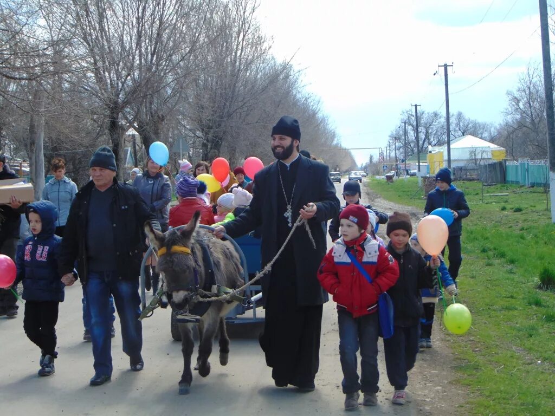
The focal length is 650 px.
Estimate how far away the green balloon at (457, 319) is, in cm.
566.8
